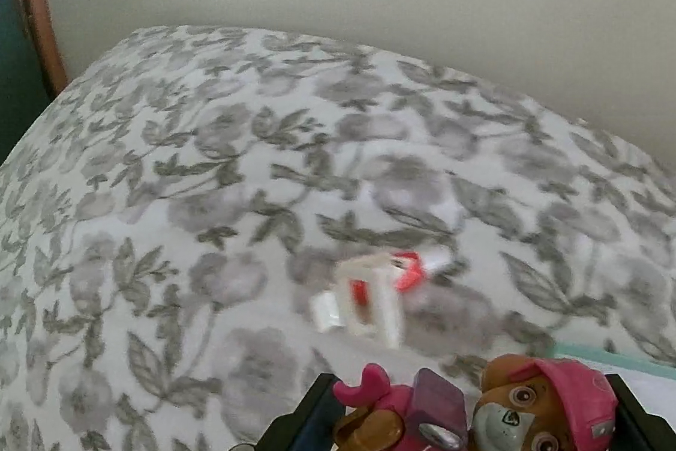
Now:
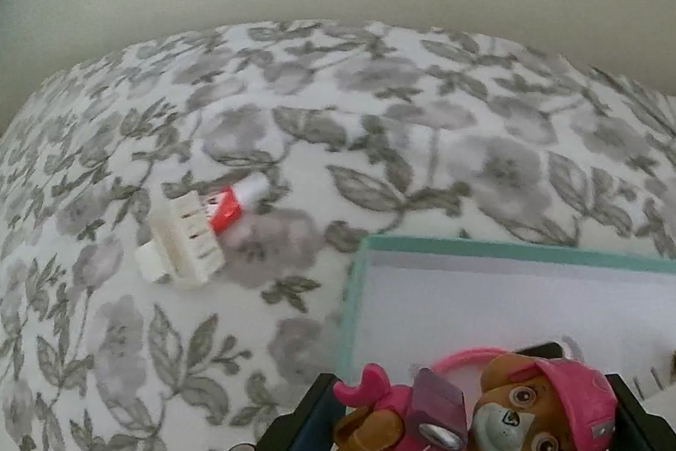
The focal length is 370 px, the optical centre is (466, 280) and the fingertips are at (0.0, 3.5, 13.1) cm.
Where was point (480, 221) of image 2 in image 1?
[621, 333]
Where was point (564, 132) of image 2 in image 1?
out of view
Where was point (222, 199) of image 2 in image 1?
[409, 264]
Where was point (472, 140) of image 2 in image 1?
[622, 259]
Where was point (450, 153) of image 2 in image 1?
[605, 267]
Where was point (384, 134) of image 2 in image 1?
[556, 236]
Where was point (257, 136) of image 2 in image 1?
[433, 200]
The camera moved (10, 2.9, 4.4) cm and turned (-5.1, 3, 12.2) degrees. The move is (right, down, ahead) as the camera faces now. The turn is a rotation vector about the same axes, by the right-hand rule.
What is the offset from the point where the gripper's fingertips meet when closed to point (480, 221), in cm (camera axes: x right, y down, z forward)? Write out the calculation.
In image 1: (621, 333)
Lens distortion: too large to triangulate
Depth by eye ≈ 23.2 cm
Right of the camera = (x − centre x) × depth ÷ focal length = (480 − 466) × 23.2 ÷ 370 = 0.9 cm
Down from the camera = (y − centre y) × depth ÷ focal length = (221 − 280) × 23.2 ÷ 370 = -3.7 cm
From the fingertips = (right, down, depth) − fingertips = (0.9, -3.7, 23.2) − (0.0, 3.5, 13.1) = (0.9, -7.2, 10.1) cm
Between the fingers? no
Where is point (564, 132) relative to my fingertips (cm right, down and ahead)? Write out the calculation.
In image 1: out of view, so can't triangulate
Depth by eye ≈ 28.3 cm
Right of the camera ≈ 8.2 cm
Down from the camera ≈ -12.4 cm
From the fingertips = (right, down, depth) − fingertips = (8.2, -12.4, 28.3) − (0.0, 3.5, 13.1) = (8.2, -15.9, 15.2) cm
Between the fingers? no
